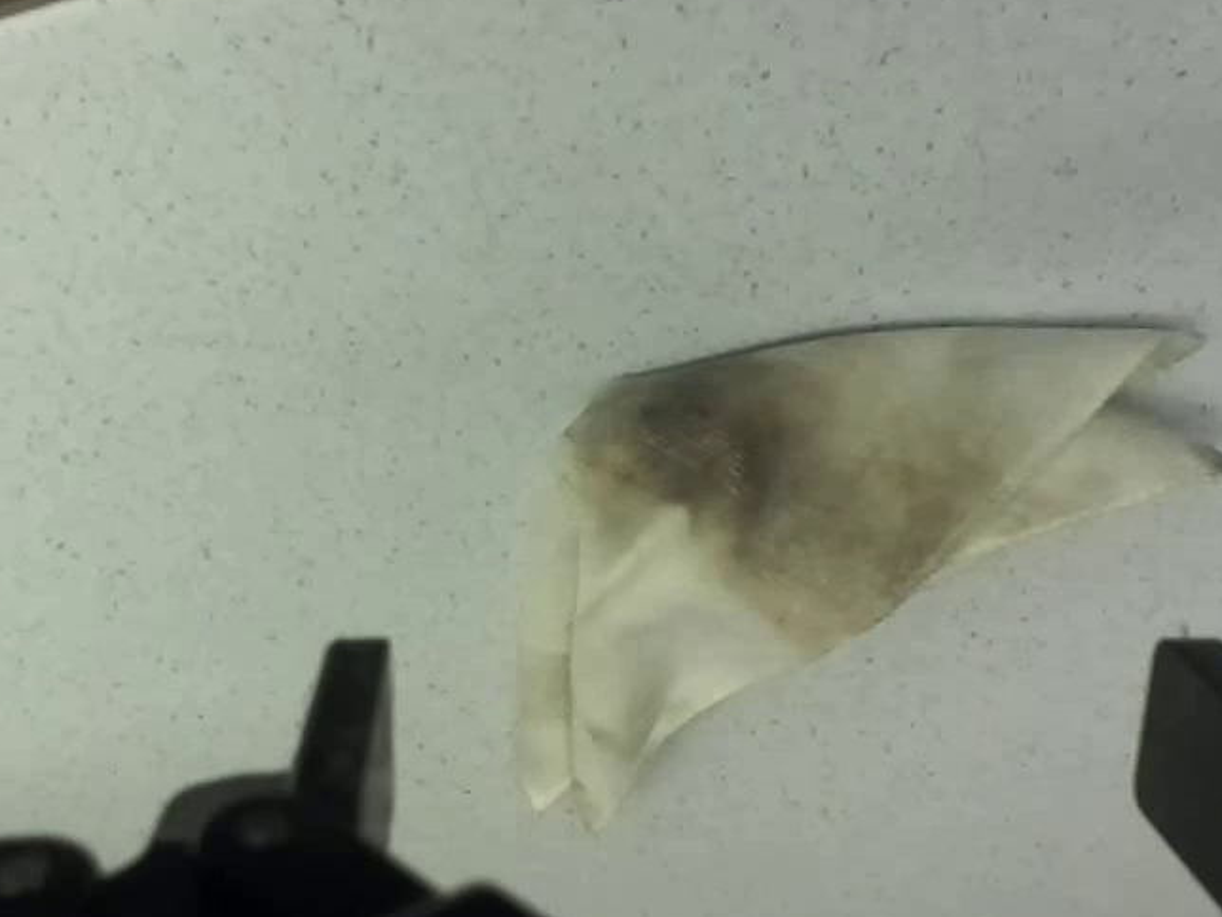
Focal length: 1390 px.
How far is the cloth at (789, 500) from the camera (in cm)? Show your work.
Physical size ≈ 21.0 cm
Opposite edges: (522, 649), (1103, 327)
Apparent size = sqrt((1103 - 522)^2 + (649 - 327)^2) = 664 px
Distance = focal length * physical size / apparent size = 1390 * 21.0 / 664 = 44.0 cm
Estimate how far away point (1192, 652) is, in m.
0.15
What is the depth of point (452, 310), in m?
0.42
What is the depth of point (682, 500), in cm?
40.3
